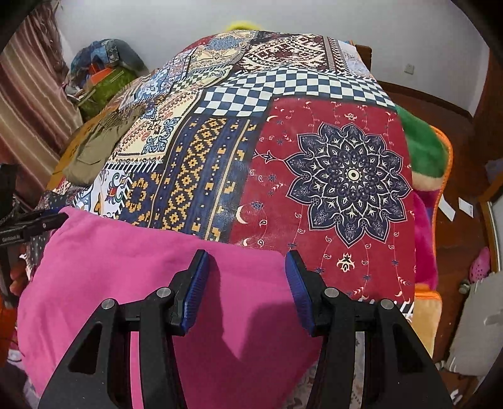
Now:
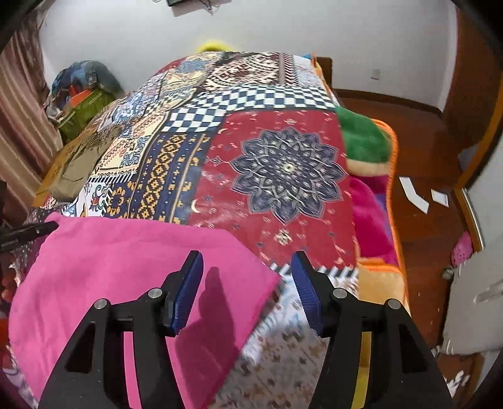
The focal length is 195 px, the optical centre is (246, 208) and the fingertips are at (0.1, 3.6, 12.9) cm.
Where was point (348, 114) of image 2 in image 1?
[408, 116]
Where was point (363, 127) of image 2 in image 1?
[425, 135]
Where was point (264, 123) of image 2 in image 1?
[320, 114]
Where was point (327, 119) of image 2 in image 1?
[389, 119]
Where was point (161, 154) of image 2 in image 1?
[195, 142]
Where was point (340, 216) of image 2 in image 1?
[404, 241]
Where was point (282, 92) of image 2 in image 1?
[336, 80]
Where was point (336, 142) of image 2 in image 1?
[400, 149]
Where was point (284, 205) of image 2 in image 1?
[348, 222]
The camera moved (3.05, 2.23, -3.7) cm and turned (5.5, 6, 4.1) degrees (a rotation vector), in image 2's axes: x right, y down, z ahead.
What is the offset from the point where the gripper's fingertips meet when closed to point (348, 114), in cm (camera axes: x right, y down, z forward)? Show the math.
In image 1: (408, 116)
Lens distortion: too large to triangulate
Depth ≈ 22.4 cm
Right of the camera ≈ 14.4 cm
Down from the camera ≈ -13.3 cm
Offset = (right, down, depth) - fingertips = (14.4, -13.3, 22.4) - (0.1, 3.6, 12.9) = (14.3, -16.9, 9.5) cm
Between the fingers? no
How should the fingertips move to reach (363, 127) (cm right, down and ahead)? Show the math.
In image 1: (425, 135)
Lens distortion: too large to triangulate
Depth ≈ 21.0 cm
Right of the camera ≈ 15.8 cm
Down from the camera ≈ -10.9 cm
Offset = (right, down, depth) - fingertips = (15.8, -10.9, 21.0) - (0.1, 3.6, 12.9) = (15.7, -14.5, 8.1) cm
Between the fingers? no
